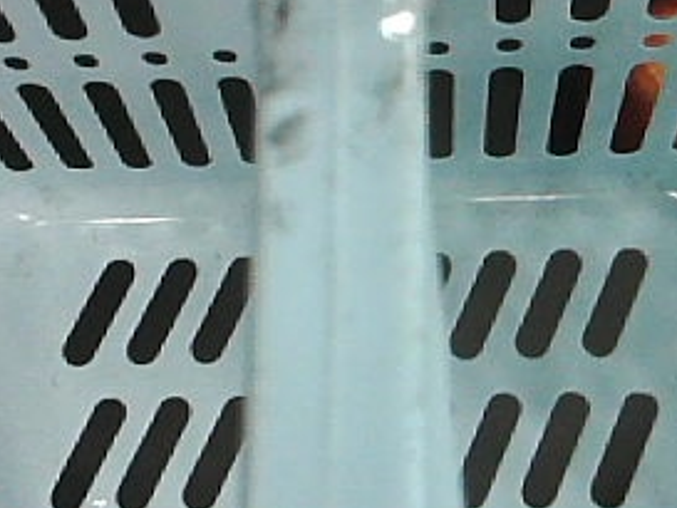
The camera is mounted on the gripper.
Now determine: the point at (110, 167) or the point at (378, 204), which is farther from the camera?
The point at (110, 167)

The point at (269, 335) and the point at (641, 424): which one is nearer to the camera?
The point at (269, 335)

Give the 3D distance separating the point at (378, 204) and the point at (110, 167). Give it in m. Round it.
0.26 metres

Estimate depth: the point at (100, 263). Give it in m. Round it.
0.35 metres

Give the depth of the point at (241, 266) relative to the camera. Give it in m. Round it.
0.35 metres

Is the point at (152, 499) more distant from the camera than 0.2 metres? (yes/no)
Yes

